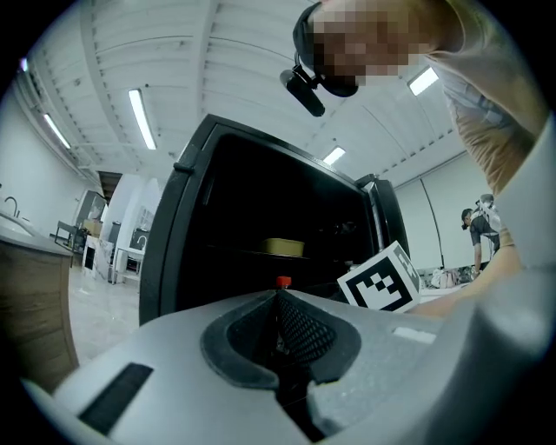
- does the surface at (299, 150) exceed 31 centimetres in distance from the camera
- no
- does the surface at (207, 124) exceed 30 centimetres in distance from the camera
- no
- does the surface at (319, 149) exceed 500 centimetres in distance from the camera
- no
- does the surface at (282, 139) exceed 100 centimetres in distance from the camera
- yes
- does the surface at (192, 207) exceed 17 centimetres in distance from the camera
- no
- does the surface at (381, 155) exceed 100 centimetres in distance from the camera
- yes
